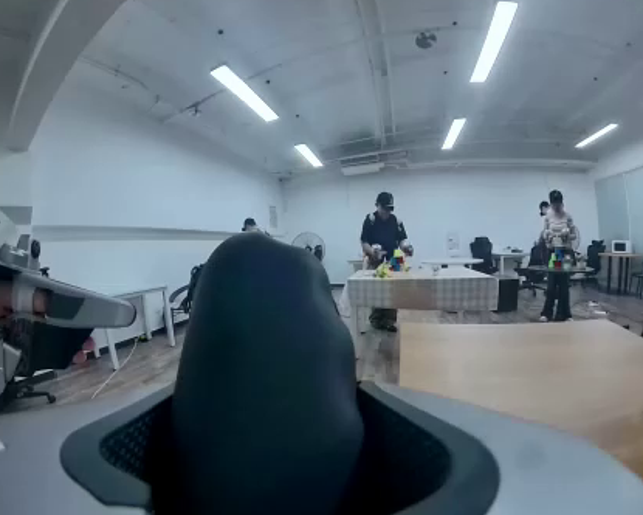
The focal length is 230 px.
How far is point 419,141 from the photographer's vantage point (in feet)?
15.495

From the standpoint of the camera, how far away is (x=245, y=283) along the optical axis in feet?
0.294

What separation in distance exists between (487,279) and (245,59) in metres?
3.218

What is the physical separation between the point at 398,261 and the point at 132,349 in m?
3.143

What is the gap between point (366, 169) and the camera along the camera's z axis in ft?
17.266

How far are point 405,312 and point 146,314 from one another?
3663 millimetres

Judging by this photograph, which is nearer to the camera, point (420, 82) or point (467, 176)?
point (420, 82)

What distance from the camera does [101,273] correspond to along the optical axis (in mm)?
1849

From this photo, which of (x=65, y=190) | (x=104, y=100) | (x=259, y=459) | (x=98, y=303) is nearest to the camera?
(x=259, y=459)

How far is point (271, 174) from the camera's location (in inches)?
212.19

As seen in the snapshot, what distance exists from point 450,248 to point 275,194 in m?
4.233

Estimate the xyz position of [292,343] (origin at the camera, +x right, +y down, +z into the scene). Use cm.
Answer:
(-1.0, 3.2, 8.3)

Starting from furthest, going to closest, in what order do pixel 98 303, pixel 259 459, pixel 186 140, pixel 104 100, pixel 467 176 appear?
pixel 467 176 > pixel 186 140 > pixel 104 100 > pixel 98 303 > pixel 259 459

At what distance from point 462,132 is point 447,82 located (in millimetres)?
1622

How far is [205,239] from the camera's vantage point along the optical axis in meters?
3.443

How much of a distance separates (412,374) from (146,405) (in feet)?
1.681

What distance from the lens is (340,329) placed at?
0.098 meters

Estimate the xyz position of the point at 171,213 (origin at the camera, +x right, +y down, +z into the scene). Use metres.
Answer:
(-2.027, -0.637, 2.757)

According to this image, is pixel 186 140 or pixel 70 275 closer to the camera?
pixel 70 275

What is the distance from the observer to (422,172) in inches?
205.60

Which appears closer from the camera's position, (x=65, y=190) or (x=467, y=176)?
(x=65, y=190)

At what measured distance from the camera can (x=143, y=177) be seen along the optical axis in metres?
2.320

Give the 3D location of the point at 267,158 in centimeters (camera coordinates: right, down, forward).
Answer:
(-115.2, -221.8, 493.4)
